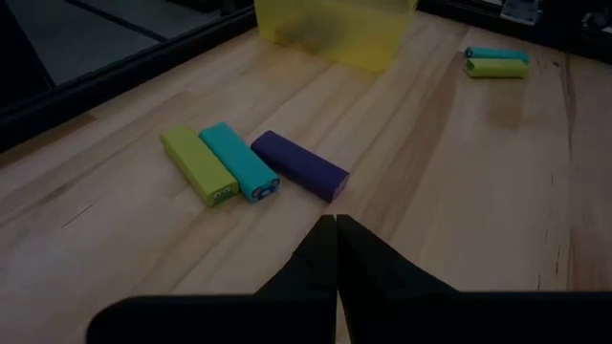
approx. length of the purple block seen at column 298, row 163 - 78 millimeters
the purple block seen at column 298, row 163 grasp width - 25 millimeters
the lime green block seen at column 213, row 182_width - 25 millimeters
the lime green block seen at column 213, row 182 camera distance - 210 millimeters
